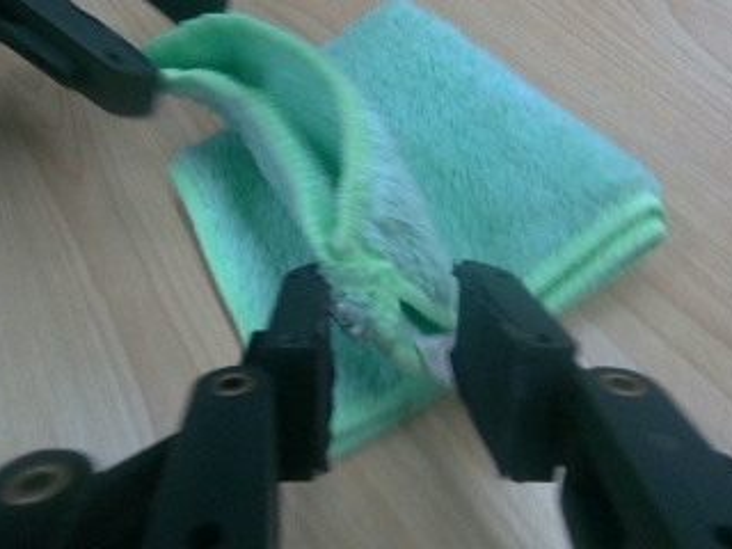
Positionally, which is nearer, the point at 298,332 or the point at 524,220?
the point at 298,332

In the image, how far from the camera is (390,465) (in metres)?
0.132

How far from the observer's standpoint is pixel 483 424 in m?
0.083

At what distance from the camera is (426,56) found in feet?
0.543

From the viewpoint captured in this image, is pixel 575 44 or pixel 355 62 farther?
pixel 575 44

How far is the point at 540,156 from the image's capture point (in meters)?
0.138

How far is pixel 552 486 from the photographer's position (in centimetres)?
12.4

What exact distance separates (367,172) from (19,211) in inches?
6.93

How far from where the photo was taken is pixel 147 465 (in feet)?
0.198

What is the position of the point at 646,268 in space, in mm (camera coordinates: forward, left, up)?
(148, -82, 2)

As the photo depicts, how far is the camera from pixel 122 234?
0.617 ft

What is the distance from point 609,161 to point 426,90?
6.1 centimetres

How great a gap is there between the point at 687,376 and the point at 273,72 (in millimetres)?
144

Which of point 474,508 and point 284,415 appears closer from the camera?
point 284,415

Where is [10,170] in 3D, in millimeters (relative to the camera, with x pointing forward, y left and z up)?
(218, 161, 47)

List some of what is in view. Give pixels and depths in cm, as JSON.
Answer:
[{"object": "towel", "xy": [486, 149], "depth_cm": 14.5}]

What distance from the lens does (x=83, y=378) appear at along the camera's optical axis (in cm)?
16.0
